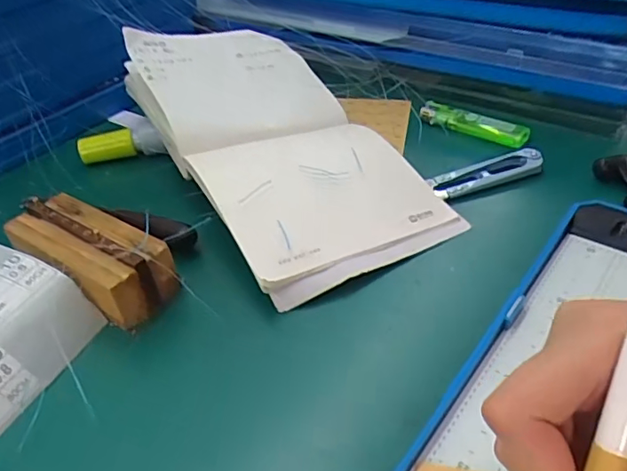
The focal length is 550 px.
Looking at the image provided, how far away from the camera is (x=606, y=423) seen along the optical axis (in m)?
0.16

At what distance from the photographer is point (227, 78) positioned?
400 mm

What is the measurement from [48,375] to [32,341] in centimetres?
1.7

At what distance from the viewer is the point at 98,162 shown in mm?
401

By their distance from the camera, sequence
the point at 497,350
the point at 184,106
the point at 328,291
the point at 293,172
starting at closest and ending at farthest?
the point at 497,350 → the point at 328,291 → the point at 293,172 → the point at 184,106

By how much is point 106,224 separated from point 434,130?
9.46 inches

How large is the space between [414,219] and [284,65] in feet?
0.59

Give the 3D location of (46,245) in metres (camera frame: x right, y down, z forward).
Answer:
(-0.136, 0.005, 0.283)

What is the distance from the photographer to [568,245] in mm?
296

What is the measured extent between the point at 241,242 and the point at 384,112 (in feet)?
0.65

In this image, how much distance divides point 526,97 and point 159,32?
0.896ft

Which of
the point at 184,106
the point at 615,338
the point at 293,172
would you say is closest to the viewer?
the point at 615,338

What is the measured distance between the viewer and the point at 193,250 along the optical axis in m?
0.33

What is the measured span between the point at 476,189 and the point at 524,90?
10.8 centimetres

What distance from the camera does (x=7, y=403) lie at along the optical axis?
23.7 centimetres

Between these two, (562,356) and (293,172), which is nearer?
(562,356)

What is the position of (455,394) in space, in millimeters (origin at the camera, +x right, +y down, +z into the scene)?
(59, 66, 230)

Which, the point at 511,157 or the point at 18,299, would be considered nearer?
the point at 18,299

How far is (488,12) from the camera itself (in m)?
0.41

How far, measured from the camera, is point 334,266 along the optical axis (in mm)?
287

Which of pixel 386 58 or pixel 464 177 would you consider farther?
pixel 386 58

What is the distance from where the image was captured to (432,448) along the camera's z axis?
213mm

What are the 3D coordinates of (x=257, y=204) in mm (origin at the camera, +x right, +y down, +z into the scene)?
(-31, -17, 303)
